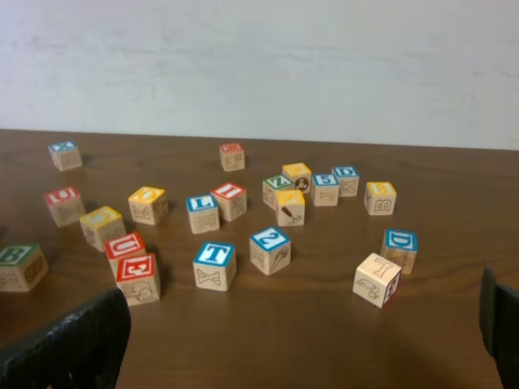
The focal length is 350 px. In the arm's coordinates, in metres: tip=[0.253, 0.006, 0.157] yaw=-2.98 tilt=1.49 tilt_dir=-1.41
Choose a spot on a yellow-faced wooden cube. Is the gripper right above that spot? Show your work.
Yellow-faced wooden cube: pixel (102, 222)
Where the gripper would land: below the image
Gap right in the image ≈ -0.197 m
Gap up in the image ≈ 0.222 m
Image right, in the arm's axes = (cos(yaw), sin(yaw)) = (cos(-2.98), sin(-2.98)) = (-0.987, -0.161)
Image up, in the arm's axes = (-sin(yaw), cos(yaw)) = (0.161, -0.987)
Move = gap right × image right + gap up × image up = -0.197 × (-0.987, -0.161) + 0.222 × (0.161, -0.987) = (0.230, -0.187) m
New position = tip + move = (0.253, 0.006) + (0.230, -0.187) = (0.483, -0.181) m
Length of the move = √(0.230² + (-0.187)²) = 0.296 m
Lined up (within 0.02 m)? 0.296 ≥ 0.02, so no
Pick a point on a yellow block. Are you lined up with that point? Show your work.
Yellow block: pixel (289, 198)
Where the gripper would land: below the image
Gap right in the image ≈ -0.014 m
Gap up in the image ≈ 0.282 m
Image right, in the arm's axes = (cos(yaw), sin(yaw)) = (cos(-2.98), sin(-2.98)) = (-0.987, -0.161)
Image up, in the arm's axes = (-sin(yaw), cos(yaw)) = (0.161, -0.987)
Move = gap right × image right + gap up × image up = -0.014 × (-0.987, -0.161) + 0.282 × (0.161, -0.987) = (0.059, -0.276) m
New position = tip + move = (0.253, 0.006) + (0.059, -0.276) = (0.312, -0.270) m
Length of the move = √(0.059² + (-0.276)²) = 0.282 m
Lined up (within 0.02 m)? 0.282 ≥ 0.02, so no
